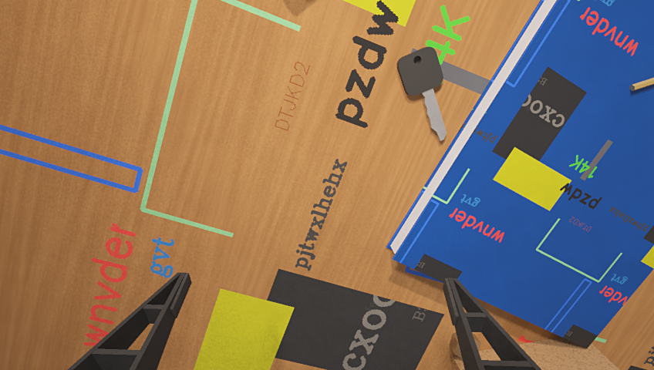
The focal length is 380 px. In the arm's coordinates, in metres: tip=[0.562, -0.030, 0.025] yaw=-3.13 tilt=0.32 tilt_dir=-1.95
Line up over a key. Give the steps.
Key: at (424, 83)
Where the gripper would land: (306, 198)
Gap right in the image: about 0.062 m
Gap up in the image: about 0.062 m
Image right, in the arm's axes = (cos(yaw), sin(yaw)) = (cos(-3.13), sin(-3.13)) = (-1.000, -0.012)
Image up, in the arm's axes = (-sin(yaw), cos(yaw)) = (0.012, -1.000)
Move = gap right * image right + gap up * image up = 0.062 * (-1.000, -0.012) + 0.062 * (0.012, -1.000) = (-0.061, -0.063) m
New position = tip + move = (0.562, -0.030) + (-0.061, -0.063) = (0.501, -0.093) m
Length of the move = sqrt((-0.061)^2 + (-0.063)^2) = 0.088 m
Lined up before moving (within 0.02 m)? 0.088 >= 0.02, so no
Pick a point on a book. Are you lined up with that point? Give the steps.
Book: at (550, 174)
Where the gripper would land: (306, 198)
Gap right in the image: about 0.131 m
Gap up in the image: about 0.015 m
Image right, in the arm's axes = (cos(yaw), sin(yaw)) = (cos(-3.13), sin(-3.13)) = (-1.000, -0.012)
Image up, in the arm's axes = (-sin(yaw), cos(yaw)) = (0.012, -1.000)
Move = gap right * image right + gap up * image up = 0.131 * (-1.000, -0.012) + 0.015 * (0.012, -1.000) = (-0.131, -0.017) m
New position = tip + move = (0.562, -0.030) + (-0.131, -0.017) = (0.431, -0.047) m
Length of the move = sqrt((-0.131)^2 + (-0.017)^2) = 0.132 m
Lined up (within 0.02 m)? 0.132 >= 0.02, so no
